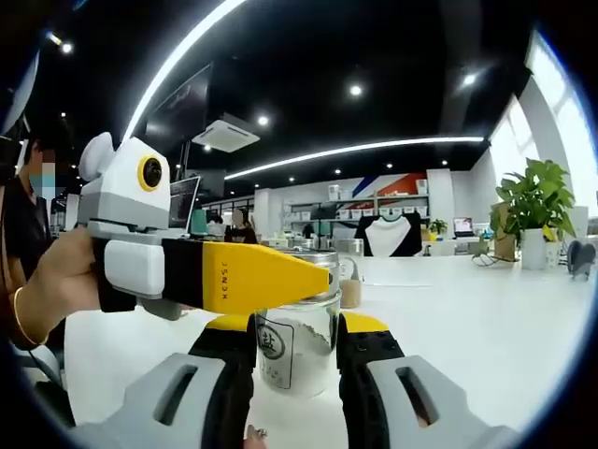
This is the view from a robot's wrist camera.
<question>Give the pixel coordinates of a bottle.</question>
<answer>[296, 341]</answer>
